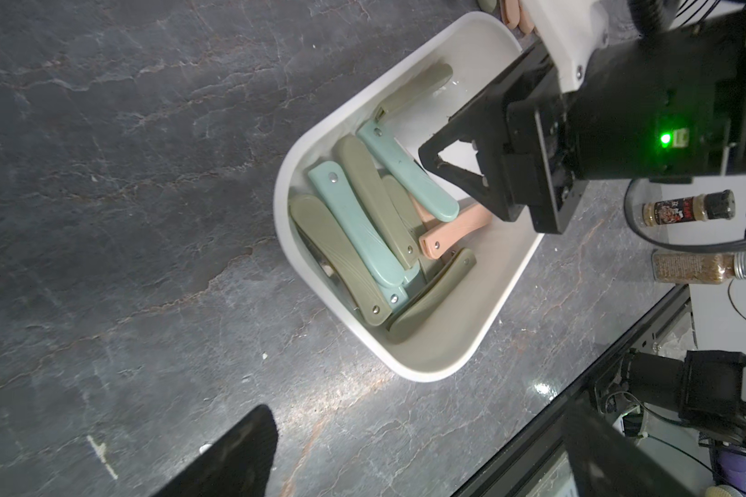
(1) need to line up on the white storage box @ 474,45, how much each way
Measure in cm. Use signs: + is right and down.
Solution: [4.8, -11.1]
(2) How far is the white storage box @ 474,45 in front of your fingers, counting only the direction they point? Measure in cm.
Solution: 23.6
